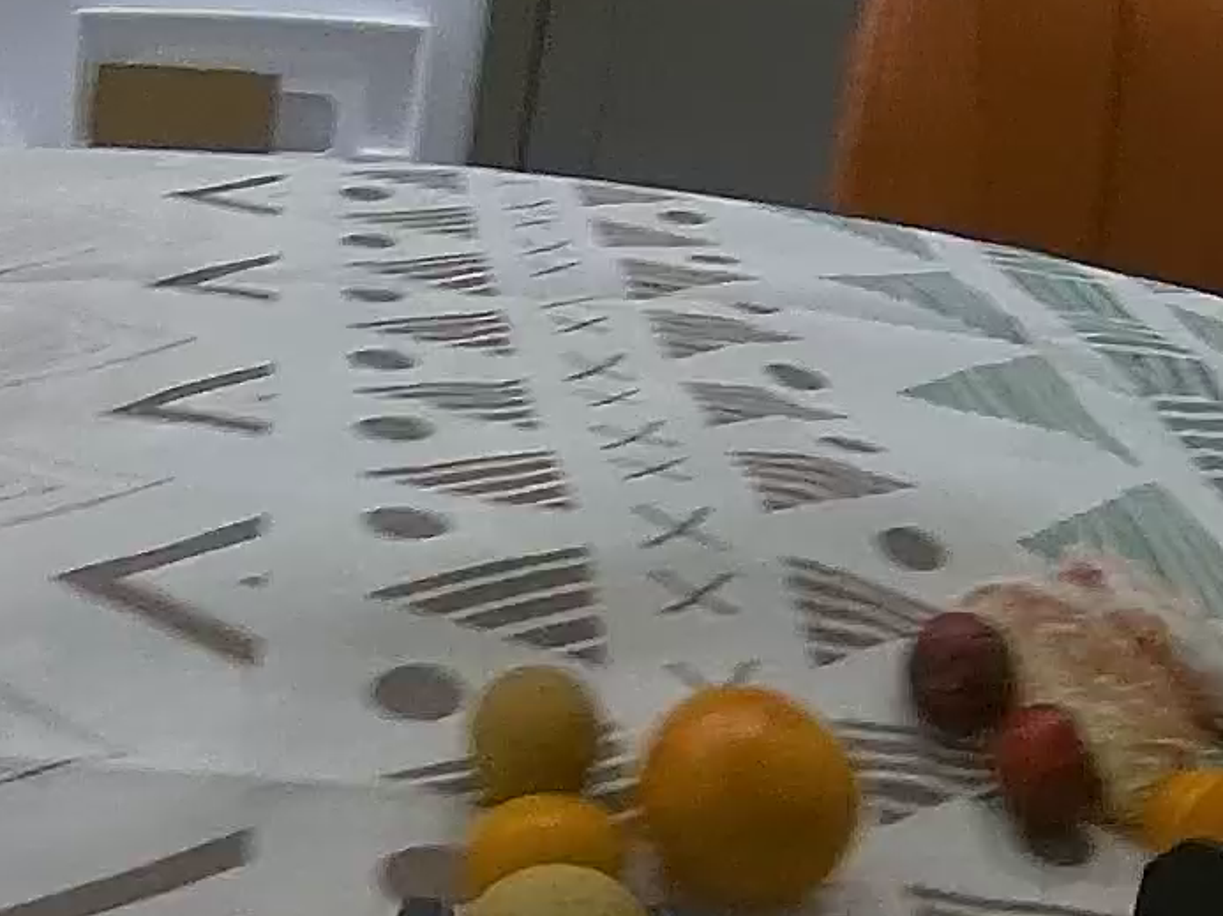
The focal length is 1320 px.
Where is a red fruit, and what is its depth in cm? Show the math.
Position in the image: (955, 655)
Endpoints: (960, 613), (960, 740)
Span in pixels = 740 − 613 = 127 px
Physical span ≈ 2.7 cm
Distance = focal length × physical span ÷ span in pixels = 1320 × 2.7 ÷ 127 = 28.1 cm
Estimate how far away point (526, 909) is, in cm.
14.0
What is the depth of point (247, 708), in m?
0.25
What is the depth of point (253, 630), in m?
0.26
